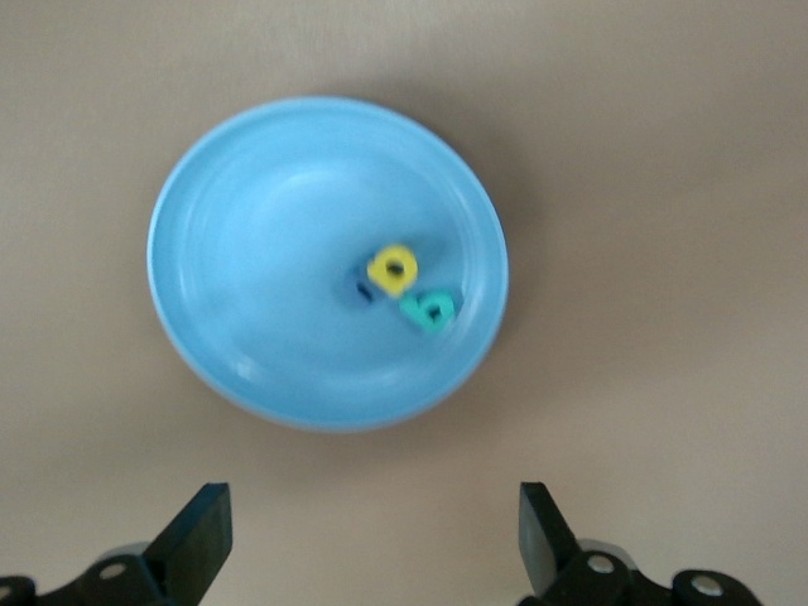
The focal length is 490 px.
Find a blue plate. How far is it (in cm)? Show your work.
Location: (273, 215)
Edge pixels: (148, 263), (506, 263)
Span in the image = 506 - 148 = 358 px
Actual span: about 19.4 cm
Depth = focal length * actual span / span in the image = 490 * 19.4 / 358 = 26.6 cm
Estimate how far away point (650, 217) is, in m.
0.287
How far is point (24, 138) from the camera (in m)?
0.248
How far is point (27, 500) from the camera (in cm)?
35.4
